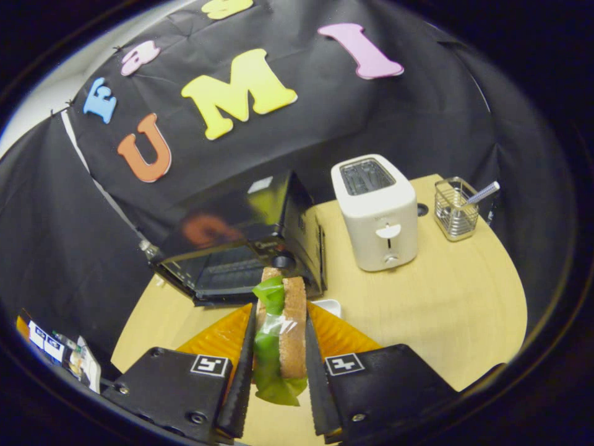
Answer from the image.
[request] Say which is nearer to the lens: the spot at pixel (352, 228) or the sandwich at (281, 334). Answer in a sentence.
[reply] Comparing the spot at pixel (352, 228) with the sandwich at (281, 334), the nearer to the camera is the sandwich at (281, 334).
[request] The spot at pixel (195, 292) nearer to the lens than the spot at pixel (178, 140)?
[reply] Yes.
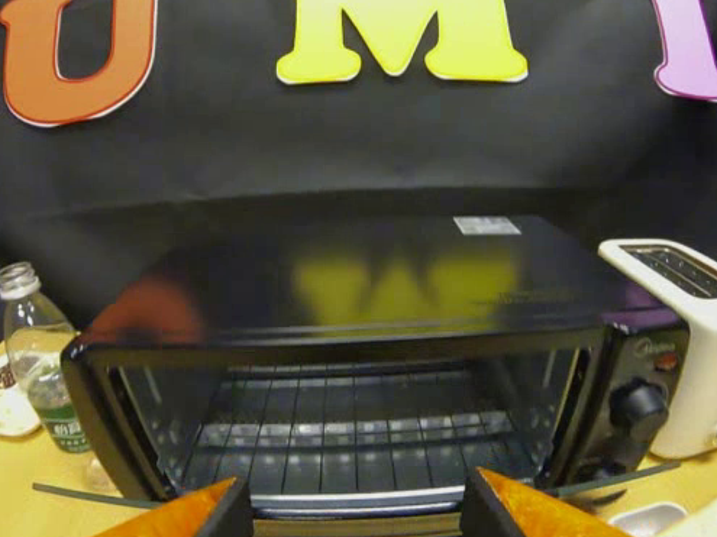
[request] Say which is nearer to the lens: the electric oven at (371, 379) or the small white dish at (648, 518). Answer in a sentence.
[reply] Comparing the electric oven at (371, 379) with the small white dish at (648, 518), the nearer to the camera is the small white dish.
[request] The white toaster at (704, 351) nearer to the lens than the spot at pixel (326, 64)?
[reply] Yes.
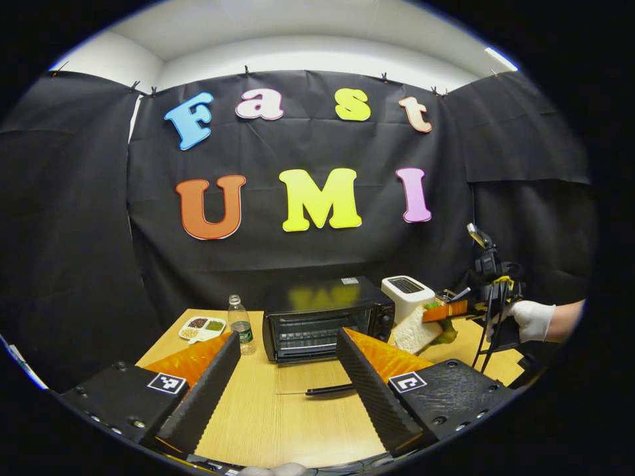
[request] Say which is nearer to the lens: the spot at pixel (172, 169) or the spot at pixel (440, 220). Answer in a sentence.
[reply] Comparing the spot at pixel (172, 169) with the spot at pixel (440, 220), the nearer to the camera is the spot at pixel (172, 169).
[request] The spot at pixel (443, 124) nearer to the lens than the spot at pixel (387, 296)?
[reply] No.
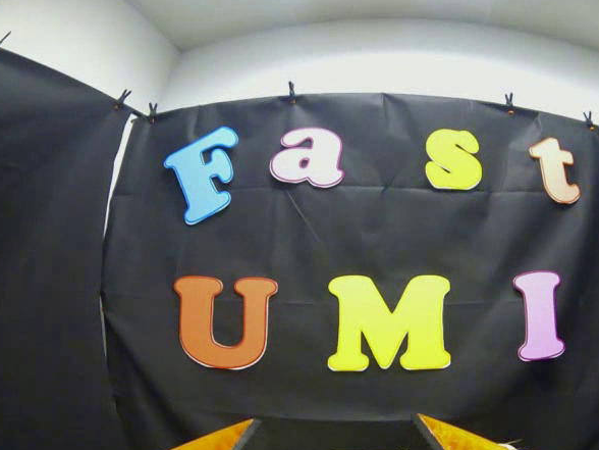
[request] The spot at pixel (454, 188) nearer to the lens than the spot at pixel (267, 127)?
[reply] Yes.
